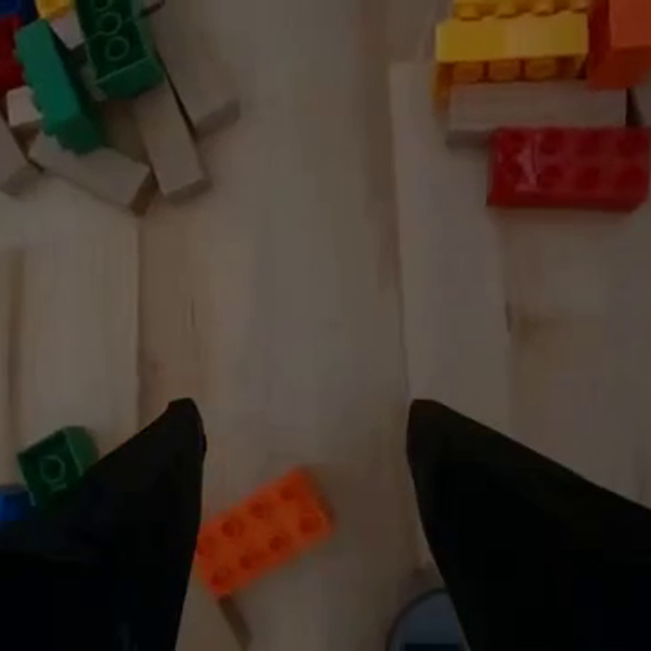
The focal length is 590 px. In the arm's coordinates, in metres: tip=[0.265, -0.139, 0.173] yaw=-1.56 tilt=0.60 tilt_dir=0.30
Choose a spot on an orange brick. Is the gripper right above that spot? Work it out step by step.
Orange brick: pixel (277, 525)
Where the gripper would land: (355, 452)
Error right in the picture ≈ -0.035 m
Error up in the picture ≈ -0.033 m
Picture right, in the arm's axes = (cos(yaw), sin(yaw)) = (cos(-1.56), sin(-1.56)) = (0.011, -1.000)
Picture up, in the arm's axes = (-sin(yaw), cos(yaw)) = (1.000, 0.011)
Move = error right * picture right + error up * picture up = -0.035 * (0.011, -1.000) + (-0.033) * (1.000, 0.011) = (-0.033, 0.035) m
New position = tip + move = (0.265, -0.139) + (-0.033, 0.035) = (0.232, -0.104) m
Length of the move = sqrt((-0.033)^2 + 0.035^2) = 0.048 m
Lined up (within 0.02 m)? 0.048 >= 0.02, so no
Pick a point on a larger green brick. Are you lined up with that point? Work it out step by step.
Larger green brick: pixel (120, 42)
Where the gripper would land: (355, 452)
Error right in the picture ≈ -0.110 m
Error up in the picture ≈ 0.208 m
Picture right, in the arm's axes = (cos(yaw), sin(yaw)) = (cos(-1.56), sin(-1.56)) = (0.011, -1.000)
Picture up, in the arm's axes = (-sin(yaw), cos(yaw)) = (1.000, 0.011)
Move = error right * picture right + error up * picture up = -0.110 * (0.011, -1.000) + 0.208 * (1.000, 0.011) = (0.207, 0.112) m
New position = tip + move = (0.265, -0.139) + (0.207, 0.112) = (0.472, -0.027) m
Length of the move = sqrt(0.207^2 + 0.112^2) = 0.235 m
Lined up (within 0.02 m)? 0.235 >= 0.02, so no
